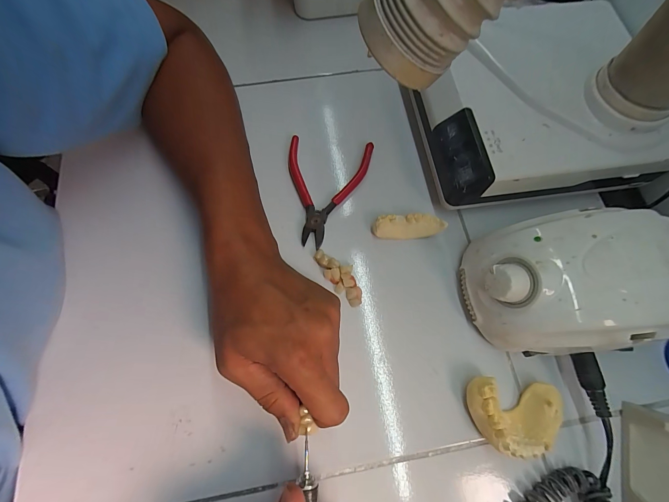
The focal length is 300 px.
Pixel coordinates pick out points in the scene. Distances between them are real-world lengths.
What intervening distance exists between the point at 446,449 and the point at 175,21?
16.99 inches

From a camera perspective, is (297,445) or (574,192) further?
(574,192)

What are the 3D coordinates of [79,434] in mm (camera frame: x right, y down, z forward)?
(-203, 146, 239)

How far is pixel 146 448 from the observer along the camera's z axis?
0.776 ft

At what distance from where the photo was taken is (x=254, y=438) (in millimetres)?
239

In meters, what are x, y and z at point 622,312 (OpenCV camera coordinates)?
(0.192, 0.041, 0.201)

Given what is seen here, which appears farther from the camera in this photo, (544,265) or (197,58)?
(197,58)

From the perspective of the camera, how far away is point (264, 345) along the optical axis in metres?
0.199

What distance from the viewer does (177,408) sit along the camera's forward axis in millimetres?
247

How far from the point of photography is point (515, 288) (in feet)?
0.712

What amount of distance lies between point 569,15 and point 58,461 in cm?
60.8

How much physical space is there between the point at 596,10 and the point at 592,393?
368 millimetres

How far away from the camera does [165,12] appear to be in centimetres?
26.2

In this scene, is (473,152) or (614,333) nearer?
(614,333)

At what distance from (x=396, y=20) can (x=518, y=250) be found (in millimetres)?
177

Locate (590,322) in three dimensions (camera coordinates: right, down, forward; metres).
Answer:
(0.174, 0.048, 0.205)

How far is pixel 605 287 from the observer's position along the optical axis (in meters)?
0.204

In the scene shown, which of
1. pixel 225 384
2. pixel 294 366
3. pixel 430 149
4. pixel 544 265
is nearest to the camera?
pixel 294 366

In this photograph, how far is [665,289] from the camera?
0.652ft

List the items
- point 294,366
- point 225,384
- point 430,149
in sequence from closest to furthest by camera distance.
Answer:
point 294,366 < point 225,384 < point 430,149

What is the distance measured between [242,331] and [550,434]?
0.789 ft

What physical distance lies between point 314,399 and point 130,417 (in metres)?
0.165

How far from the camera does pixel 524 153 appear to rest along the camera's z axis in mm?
255
